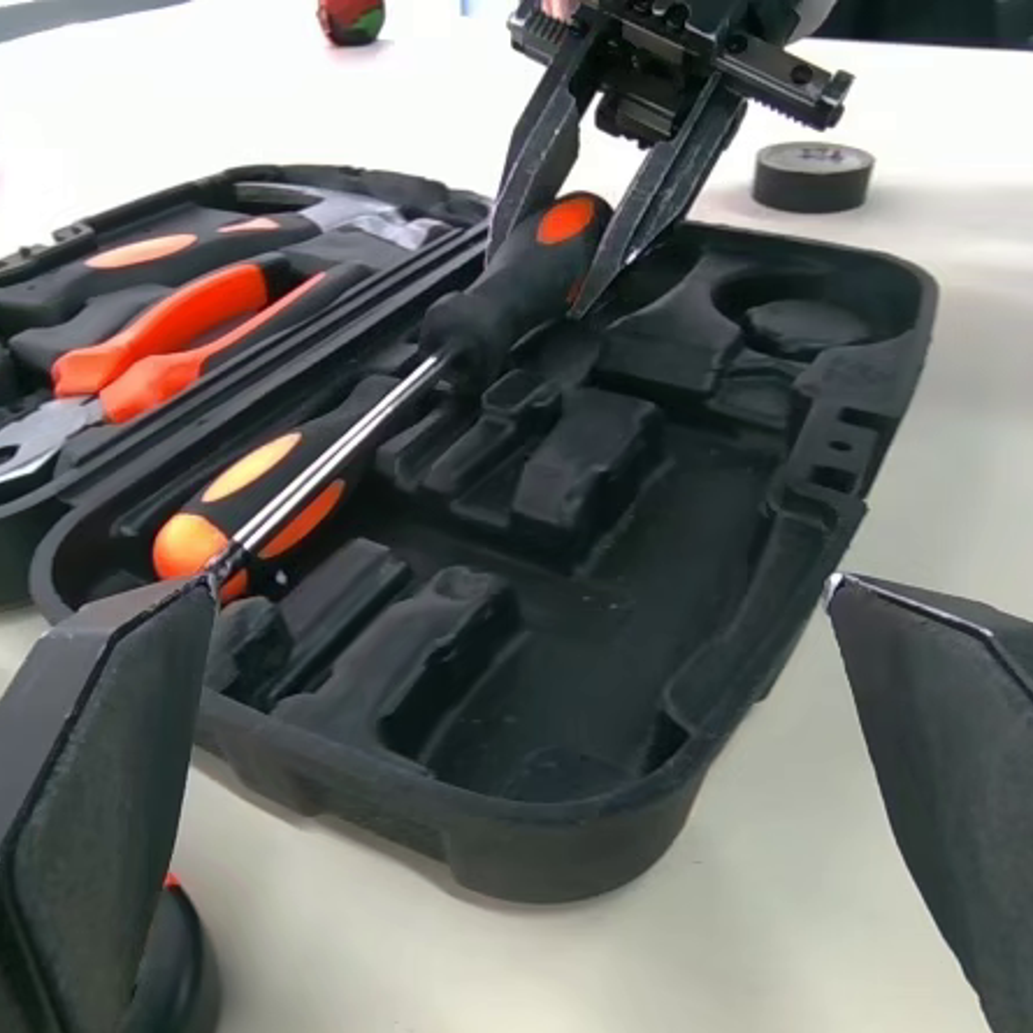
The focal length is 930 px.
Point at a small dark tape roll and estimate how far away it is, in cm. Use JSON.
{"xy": [813, 175], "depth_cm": 40.5}
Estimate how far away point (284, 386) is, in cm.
23.9
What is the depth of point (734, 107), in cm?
25.3
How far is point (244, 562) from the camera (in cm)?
19.3
